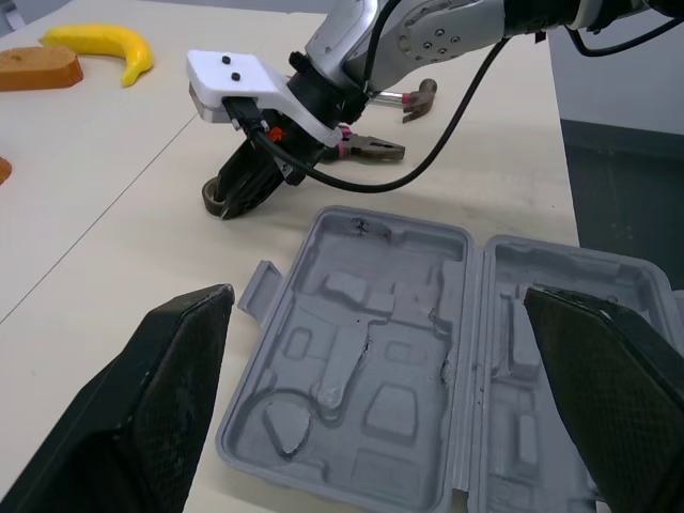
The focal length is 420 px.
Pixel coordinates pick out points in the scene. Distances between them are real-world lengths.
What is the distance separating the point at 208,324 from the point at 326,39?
0.251 meters

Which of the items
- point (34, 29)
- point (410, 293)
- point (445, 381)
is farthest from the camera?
point (34, 29)

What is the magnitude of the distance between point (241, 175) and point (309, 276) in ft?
0.316

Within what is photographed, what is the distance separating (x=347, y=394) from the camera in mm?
242

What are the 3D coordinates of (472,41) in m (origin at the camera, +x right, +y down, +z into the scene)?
(0.079, -0.133, 0.256)

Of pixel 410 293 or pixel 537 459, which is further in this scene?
pixel 410 293

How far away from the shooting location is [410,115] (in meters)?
0.452

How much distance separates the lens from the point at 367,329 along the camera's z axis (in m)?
0.269

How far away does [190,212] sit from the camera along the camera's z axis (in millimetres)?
367

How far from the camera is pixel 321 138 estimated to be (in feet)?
0.980

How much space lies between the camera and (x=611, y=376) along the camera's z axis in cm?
7.0

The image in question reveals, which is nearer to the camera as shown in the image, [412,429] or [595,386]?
[595,386]

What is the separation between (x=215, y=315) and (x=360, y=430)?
0.553 ft

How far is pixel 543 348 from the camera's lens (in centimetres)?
9.4

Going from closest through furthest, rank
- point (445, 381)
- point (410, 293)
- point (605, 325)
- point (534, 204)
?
point (605, 325)
point (445, 381)
point (410, 293)
point (534, 204)

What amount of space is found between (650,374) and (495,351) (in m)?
0.196

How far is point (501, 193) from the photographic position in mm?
374

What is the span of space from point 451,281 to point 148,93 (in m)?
0.446

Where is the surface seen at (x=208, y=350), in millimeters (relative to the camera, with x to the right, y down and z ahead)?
(-27, 18, 82)

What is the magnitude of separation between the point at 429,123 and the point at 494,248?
207mm

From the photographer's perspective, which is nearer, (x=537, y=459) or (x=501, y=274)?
(x=537, y=459)

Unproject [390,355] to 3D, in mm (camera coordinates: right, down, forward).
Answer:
(28, 61, 259)

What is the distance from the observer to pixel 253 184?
32.4 centimetres
